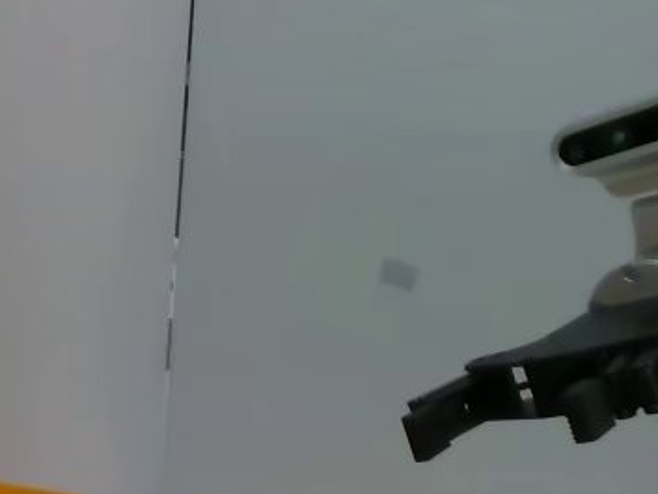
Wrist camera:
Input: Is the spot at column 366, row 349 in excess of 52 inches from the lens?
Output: No.
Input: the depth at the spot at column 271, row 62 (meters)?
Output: 0.955 meters.
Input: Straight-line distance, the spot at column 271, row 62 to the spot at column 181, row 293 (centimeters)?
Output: 21.2 centimeters.
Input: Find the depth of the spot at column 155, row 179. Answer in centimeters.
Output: 93.8 centimeters.
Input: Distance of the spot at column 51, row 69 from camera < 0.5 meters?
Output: No.
